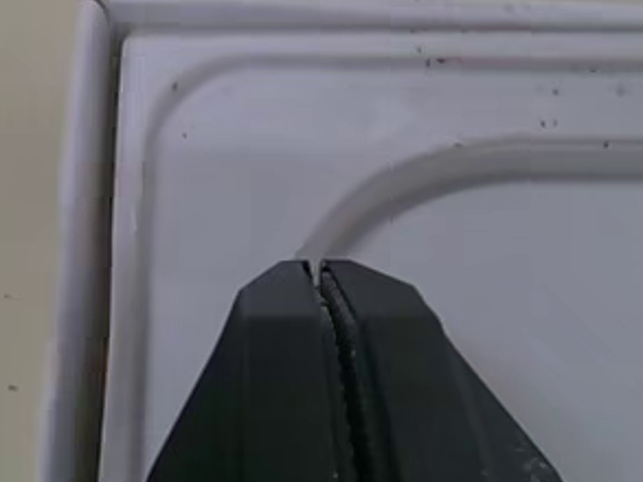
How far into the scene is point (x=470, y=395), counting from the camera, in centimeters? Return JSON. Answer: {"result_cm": 7.0}
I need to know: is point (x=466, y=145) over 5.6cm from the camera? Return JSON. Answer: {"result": true}
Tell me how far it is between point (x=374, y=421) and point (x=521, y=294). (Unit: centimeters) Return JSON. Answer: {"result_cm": 4.6}
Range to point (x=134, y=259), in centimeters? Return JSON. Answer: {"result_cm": 10.3}
